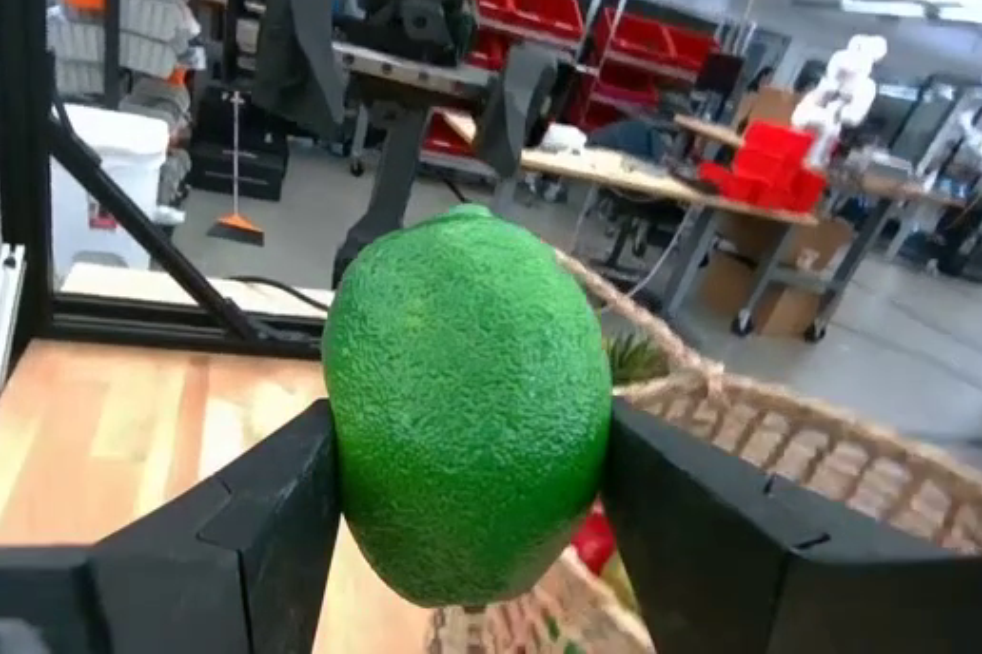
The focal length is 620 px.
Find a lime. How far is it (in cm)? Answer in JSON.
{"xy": [465, 403], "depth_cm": 8.7}
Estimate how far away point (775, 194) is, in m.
2.803
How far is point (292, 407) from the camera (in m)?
0.641
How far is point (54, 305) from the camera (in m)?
0.657
